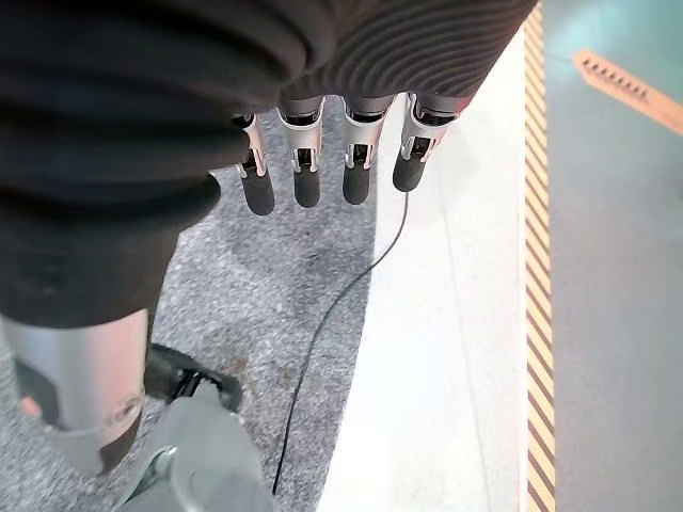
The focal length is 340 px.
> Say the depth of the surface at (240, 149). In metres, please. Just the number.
0.075
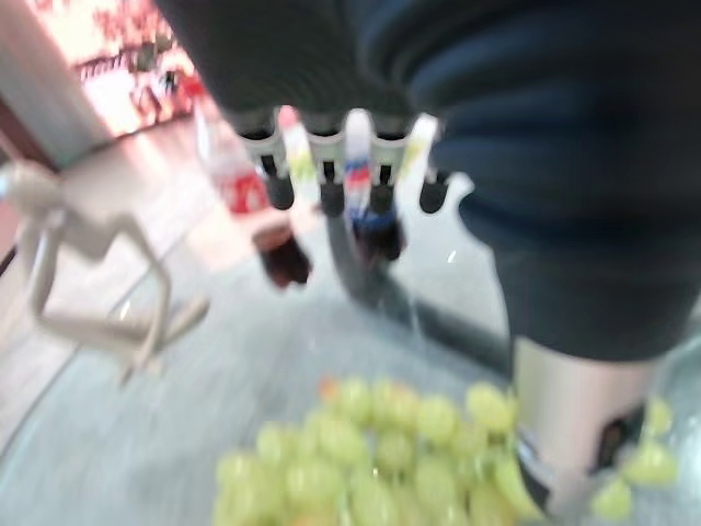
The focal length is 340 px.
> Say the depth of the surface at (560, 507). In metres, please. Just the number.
0.086
